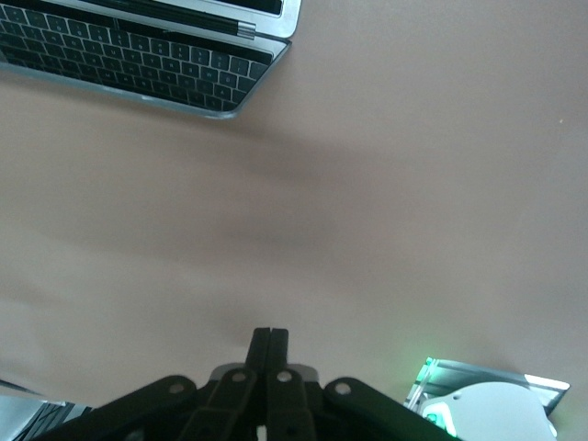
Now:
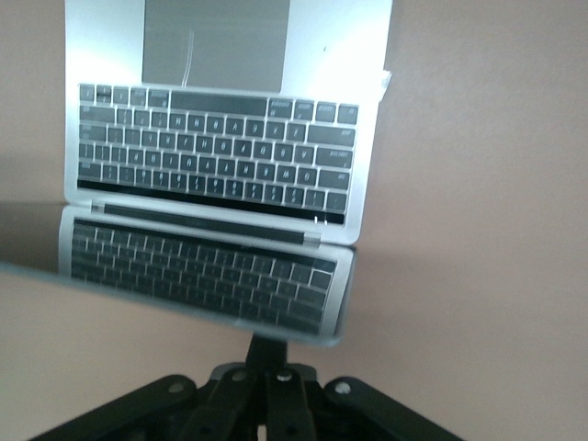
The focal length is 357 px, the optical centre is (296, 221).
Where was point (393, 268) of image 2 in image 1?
[327, 69]
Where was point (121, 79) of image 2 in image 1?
out of view
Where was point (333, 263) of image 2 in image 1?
[269, 54]
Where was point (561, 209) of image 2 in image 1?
[493, 14]
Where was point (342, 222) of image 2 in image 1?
[278, 12]
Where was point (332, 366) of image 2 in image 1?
[262, 168]
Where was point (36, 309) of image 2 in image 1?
out of view
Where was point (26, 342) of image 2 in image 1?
out of view
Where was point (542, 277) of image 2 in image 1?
[461, 85]
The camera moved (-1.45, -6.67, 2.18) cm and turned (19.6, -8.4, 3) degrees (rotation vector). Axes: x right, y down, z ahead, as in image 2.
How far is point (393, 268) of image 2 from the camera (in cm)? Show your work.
Same point in image 1: (327, 69)
Lens distortion: small
Corrected for the turn = (327, 69) rotated by (-19.6, 8.4, -3) degrees = (372, 195)
Parallax in y = 195 - 268 = -73 px
Pixels from centre = 195 - 221 = -26 px
Depth = (focal length · move down - pixels from centre · move ahead) / parallax = (357 · (-6.67) - (-26) · 2.18) / (-73) = (-2381.19 - (-56.68)) / (-73) = -2324.51 / (-73) = 31.8 cm
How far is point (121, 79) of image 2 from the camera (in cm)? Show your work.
Same point in image 1: out of view, so can't triangulate
Depth ≈ 33.6 cm
